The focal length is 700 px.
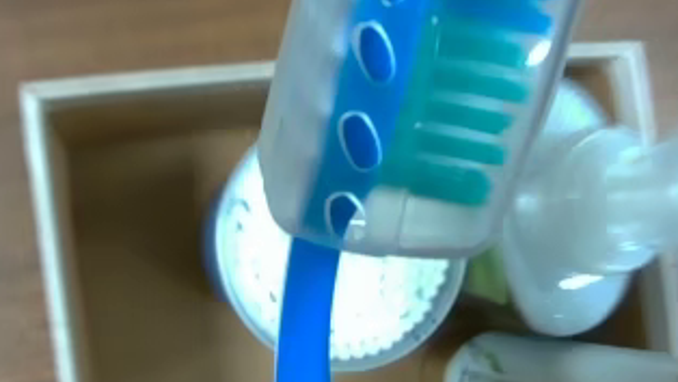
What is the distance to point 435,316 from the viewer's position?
9.23 inches

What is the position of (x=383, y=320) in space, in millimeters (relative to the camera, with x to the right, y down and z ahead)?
(14, 42, 229)

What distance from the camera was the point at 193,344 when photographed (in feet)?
0.95

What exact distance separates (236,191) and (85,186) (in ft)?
0.30

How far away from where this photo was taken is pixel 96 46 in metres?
0.29

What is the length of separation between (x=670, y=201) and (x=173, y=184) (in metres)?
0.19

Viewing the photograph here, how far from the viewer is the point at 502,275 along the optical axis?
0.23 m

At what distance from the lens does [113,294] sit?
0.924 ft

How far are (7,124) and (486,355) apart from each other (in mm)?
209

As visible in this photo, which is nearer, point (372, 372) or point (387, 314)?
point (387, 314)

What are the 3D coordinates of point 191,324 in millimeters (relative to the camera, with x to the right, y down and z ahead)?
(-62, 56, 290)

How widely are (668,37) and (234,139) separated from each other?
0.787ft

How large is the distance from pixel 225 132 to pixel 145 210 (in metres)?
0.05

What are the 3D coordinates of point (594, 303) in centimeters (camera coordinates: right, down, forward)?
(8.3, 3.7, 22.7)

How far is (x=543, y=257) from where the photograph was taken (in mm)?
213

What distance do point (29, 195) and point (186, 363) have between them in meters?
0.09

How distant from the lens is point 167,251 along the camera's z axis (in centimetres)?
29.0

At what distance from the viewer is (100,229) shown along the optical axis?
28.2 centimetres

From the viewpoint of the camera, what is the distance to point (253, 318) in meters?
0.22
